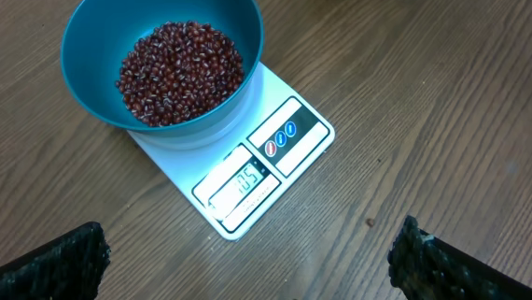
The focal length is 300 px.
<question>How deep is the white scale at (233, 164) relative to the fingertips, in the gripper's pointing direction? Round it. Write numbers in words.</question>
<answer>Eighteen centimetres</answer>
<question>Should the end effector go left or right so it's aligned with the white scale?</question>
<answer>Left</answer>
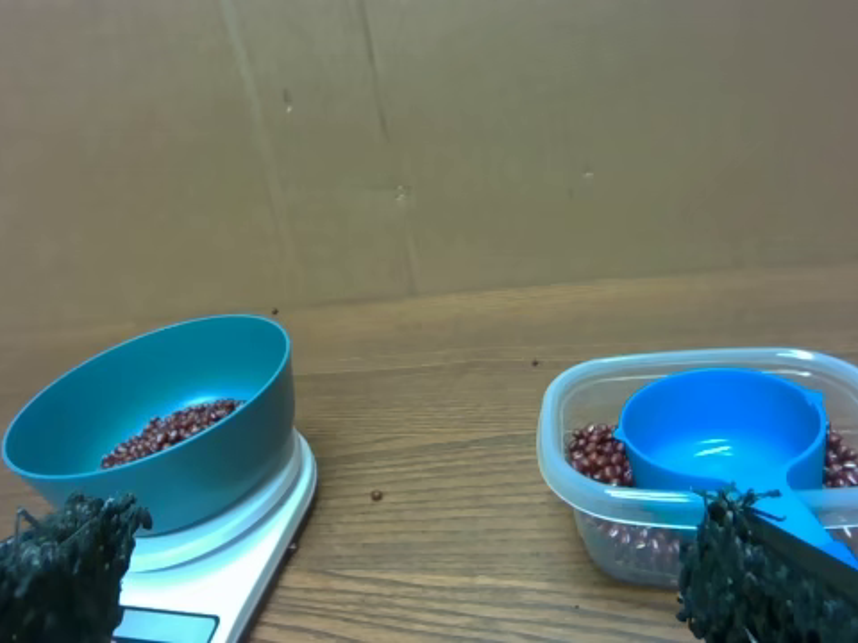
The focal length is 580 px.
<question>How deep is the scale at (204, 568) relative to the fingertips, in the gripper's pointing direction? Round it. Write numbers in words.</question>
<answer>Fifteen centimetres</answer>
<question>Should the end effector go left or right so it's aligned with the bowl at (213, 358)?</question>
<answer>Left</answer>
